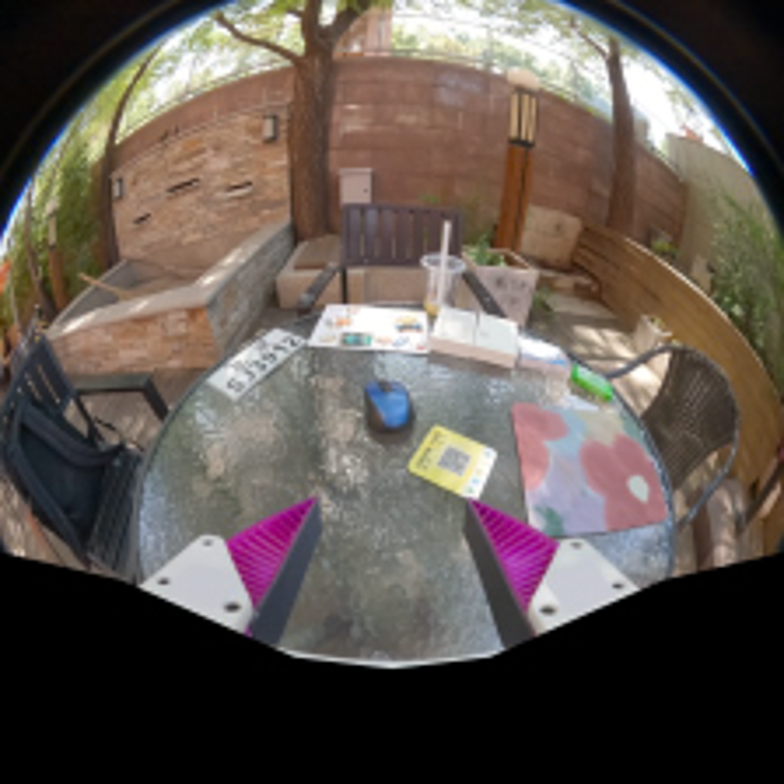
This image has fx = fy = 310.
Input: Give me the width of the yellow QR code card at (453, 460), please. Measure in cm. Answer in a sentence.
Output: I'd estimate 8.5 cm.
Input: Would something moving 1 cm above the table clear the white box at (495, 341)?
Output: No
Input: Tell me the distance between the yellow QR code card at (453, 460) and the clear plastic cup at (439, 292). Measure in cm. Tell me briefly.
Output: ~35.1 cm
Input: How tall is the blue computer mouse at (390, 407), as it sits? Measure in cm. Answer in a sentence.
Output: It stands 3.3 cm high.
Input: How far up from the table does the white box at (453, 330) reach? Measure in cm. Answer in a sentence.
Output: It's 3.1 cm tall.
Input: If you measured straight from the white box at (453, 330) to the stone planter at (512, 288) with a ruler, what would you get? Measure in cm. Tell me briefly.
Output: Roughly 139.7 cm in a straight line.
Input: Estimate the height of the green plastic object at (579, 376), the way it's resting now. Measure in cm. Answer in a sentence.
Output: It stands 2.1 cm high.
